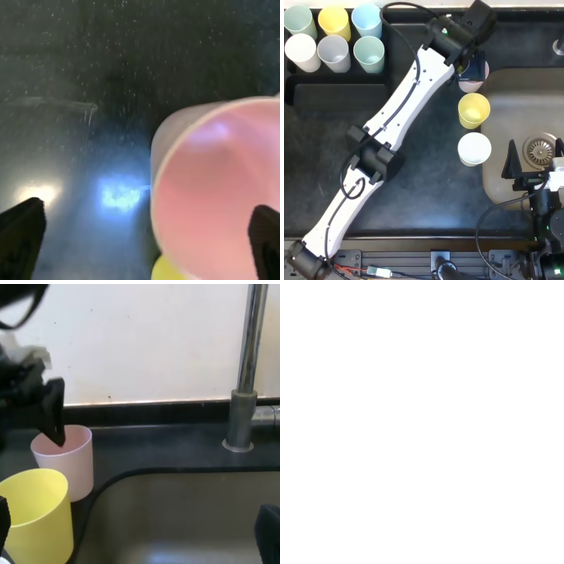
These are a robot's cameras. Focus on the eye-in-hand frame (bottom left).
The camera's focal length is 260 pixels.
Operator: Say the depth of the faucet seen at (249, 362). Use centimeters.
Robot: ~34.5 cm
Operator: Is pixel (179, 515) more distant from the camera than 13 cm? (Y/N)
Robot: Y
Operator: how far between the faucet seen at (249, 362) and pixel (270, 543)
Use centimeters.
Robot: ~30.4 cm
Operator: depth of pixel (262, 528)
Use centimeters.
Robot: ~9.3 cm
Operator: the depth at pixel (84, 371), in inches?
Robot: ~18.4 in
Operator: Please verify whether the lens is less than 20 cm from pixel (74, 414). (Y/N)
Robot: N
